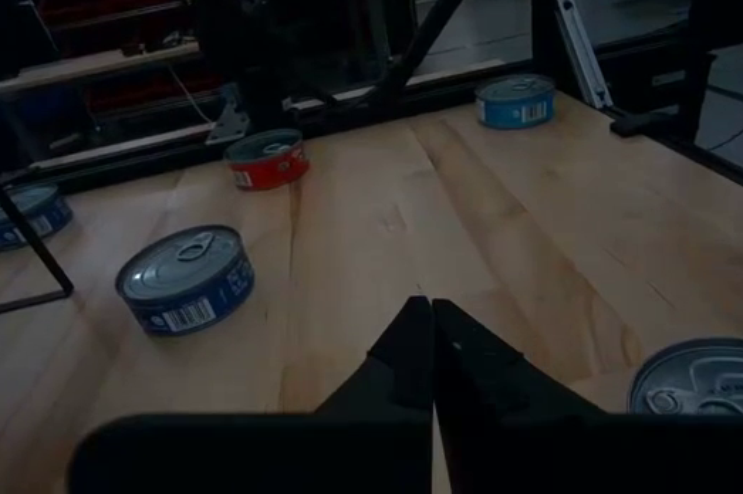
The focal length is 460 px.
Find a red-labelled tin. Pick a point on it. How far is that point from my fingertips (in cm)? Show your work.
Where the fingertips would meet: pixel (439, 322), depth: about 11.0 cm
Red-labelled tin: pixel (266, 158), depth: about 45.6 cm
Ahead = object depth - fingertip depth = 45.6 - 11.0 = 34.6 cm
Right of the fingertips: about -13.9 cm
Down from the fingertips: about -10.2 cm
Total distance = sqrt(ahead^2 + right^2 + down^2) = sqrt(34.6^2 + (-13.9)^2 + (-10.2)^2) = 38.7 cm
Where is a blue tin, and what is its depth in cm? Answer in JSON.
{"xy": [186, 280], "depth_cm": 29.4}
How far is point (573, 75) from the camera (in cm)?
54.1
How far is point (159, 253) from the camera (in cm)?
32.9
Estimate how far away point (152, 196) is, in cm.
50.7
